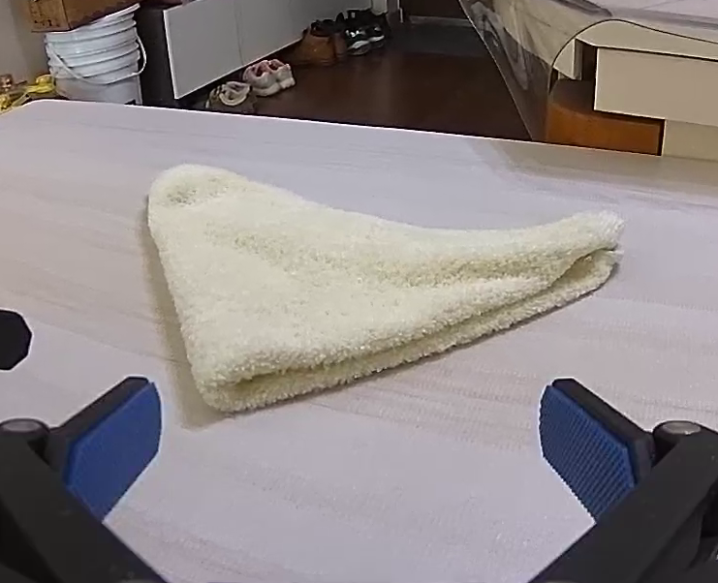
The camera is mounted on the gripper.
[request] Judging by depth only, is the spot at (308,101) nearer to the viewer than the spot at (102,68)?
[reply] no
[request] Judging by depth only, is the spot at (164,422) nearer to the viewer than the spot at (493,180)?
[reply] yes
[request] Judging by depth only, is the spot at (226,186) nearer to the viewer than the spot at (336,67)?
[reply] yes
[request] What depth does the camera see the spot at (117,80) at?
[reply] ~2.00 meters
